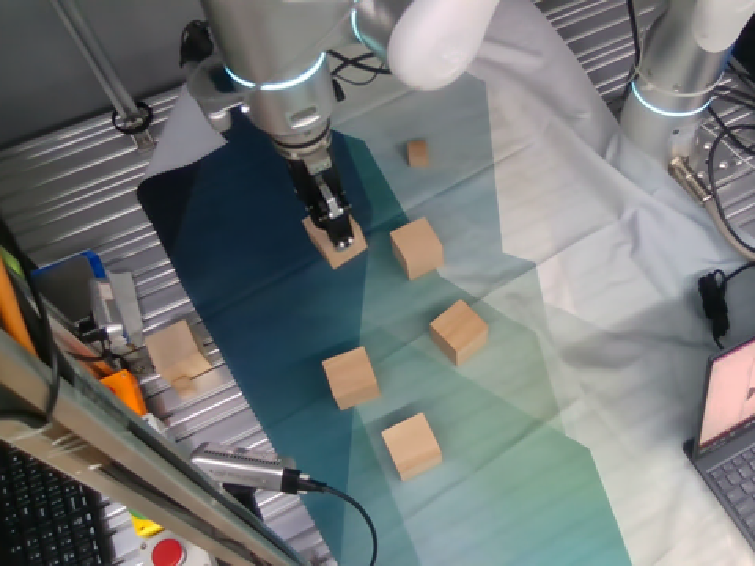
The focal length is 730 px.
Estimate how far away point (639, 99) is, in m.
1.091
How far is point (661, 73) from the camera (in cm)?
102.2
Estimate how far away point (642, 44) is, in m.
1.039
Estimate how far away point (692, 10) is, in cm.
90.4
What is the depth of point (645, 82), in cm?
105.7
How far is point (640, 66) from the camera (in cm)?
105.3
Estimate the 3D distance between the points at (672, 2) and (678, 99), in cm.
15.6
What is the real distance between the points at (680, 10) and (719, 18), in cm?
5.2
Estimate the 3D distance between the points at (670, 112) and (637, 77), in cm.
7.1
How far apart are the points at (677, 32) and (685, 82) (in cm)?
8.4
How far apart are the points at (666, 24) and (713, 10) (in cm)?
9.0
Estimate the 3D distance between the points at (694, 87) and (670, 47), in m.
0.077
